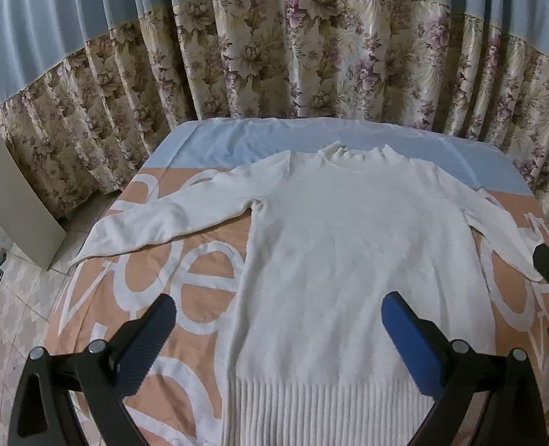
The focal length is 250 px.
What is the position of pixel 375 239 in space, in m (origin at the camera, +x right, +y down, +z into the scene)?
(0.152, 0.024, 0.356)

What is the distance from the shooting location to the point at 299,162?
48.9 centimetres

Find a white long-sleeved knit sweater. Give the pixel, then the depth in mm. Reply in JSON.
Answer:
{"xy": [354, 254], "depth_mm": 342}

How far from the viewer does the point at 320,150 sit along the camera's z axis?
0.507 metres

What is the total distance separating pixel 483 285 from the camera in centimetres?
26.8

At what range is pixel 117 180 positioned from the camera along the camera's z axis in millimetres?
1226

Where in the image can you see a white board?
(13,198)

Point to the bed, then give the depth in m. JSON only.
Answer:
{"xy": [196, 279], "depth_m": 0.340}

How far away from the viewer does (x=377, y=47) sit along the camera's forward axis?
0.545 m

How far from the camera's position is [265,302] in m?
0.306

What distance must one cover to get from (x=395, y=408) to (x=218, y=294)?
0.268 m

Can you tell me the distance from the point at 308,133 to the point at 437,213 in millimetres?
358

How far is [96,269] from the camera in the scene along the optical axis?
1.149ft

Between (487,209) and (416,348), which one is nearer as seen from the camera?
(416,348)

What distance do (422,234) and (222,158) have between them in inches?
16.99

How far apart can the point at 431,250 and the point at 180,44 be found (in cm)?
89.3

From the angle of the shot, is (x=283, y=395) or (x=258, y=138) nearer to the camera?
(x=283, y=395)

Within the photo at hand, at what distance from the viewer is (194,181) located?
49.3cm

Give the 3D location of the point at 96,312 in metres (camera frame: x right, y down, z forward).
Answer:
(-0.276, 0.139, 0.295)

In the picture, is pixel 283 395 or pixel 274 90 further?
pixel 274 90
